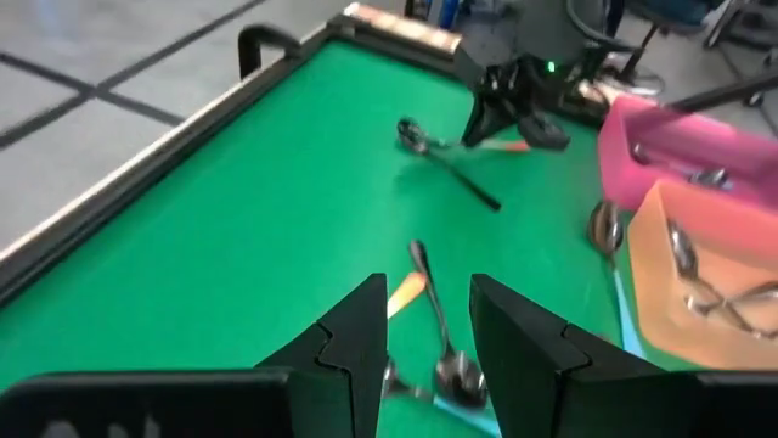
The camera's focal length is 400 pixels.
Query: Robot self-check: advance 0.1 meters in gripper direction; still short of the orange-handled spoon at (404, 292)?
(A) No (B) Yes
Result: B
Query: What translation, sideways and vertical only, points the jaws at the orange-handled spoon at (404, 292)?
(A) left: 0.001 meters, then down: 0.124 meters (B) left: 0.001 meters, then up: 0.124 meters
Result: A
